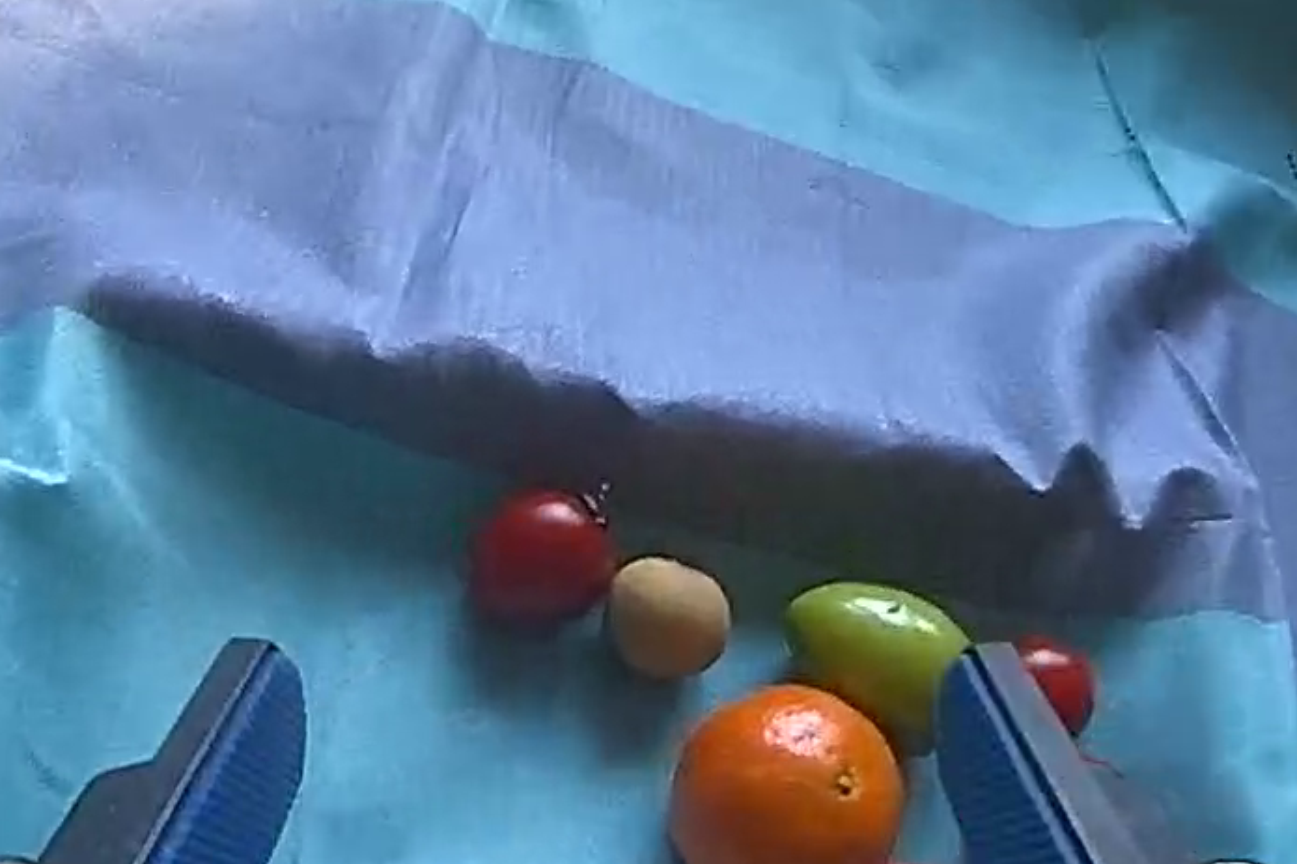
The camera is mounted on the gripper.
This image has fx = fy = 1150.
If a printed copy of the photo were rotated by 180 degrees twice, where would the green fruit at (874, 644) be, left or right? right
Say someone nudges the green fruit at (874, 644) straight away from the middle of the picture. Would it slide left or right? right
